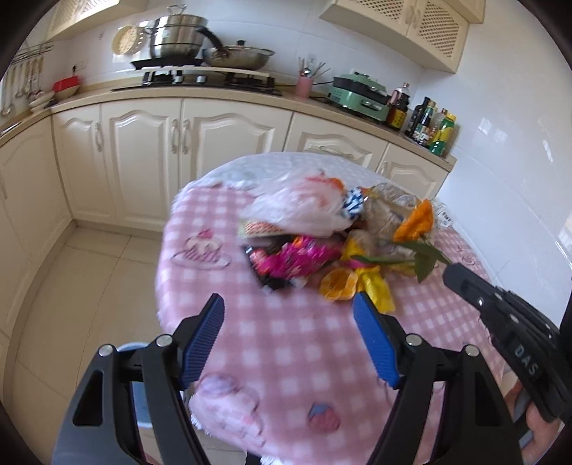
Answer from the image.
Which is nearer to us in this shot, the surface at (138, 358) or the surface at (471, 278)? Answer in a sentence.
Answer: Looking at the surface at (138, 358) and the surface at (471, 278), the camera sits closer to the surface at (138, 358).
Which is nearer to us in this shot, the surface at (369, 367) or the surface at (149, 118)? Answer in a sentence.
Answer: Looking at the surface at (369, 367) and the surface at (149, 118), the camera sits closer to the surface at (369, 367).
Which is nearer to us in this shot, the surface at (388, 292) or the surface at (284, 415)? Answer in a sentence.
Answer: Looking at the surface at (388, 292) and the surface at (284, 415), the camera sits closer to the surface at (284, 415).
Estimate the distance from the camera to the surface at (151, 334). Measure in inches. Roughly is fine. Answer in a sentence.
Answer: The surface at (151, 334) appears at a camera distance of 27 inches.
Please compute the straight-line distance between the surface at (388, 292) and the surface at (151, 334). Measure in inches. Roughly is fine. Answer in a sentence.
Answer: The distance from the surface at (388, 292) to the surface at (151, 334) is 34 inches.
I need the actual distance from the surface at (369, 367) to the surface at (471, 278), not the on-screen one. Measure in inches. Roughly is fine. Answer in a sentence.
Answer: Between the surface at (369, 367) and the surface at (471, 278), the distance is 4 inches.
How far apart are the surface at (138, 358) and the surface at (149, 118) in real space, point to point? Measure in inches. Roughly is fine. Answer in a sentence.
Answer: The actual distance between the surface at (138, 358) and the surface at (149, 118) is close to 35 inches.
